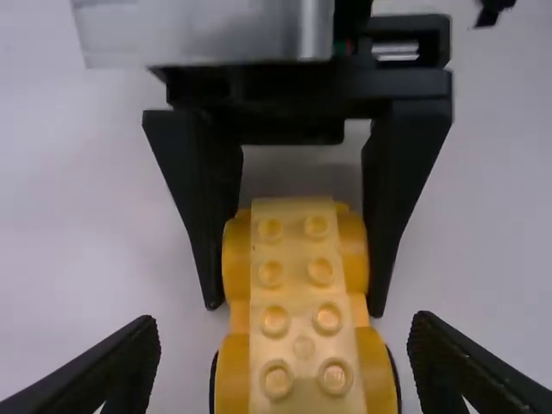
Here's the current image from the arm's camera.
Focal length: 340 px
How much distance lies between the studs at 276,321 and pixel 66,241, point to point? About 4.9in apart.
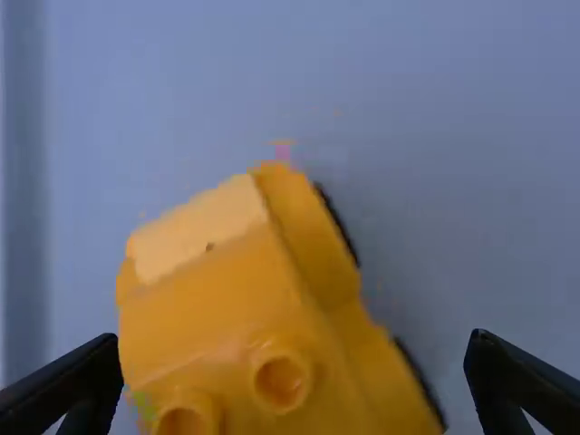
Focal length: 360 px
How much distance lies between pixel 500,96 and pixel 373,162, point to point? About 1.9in apart.
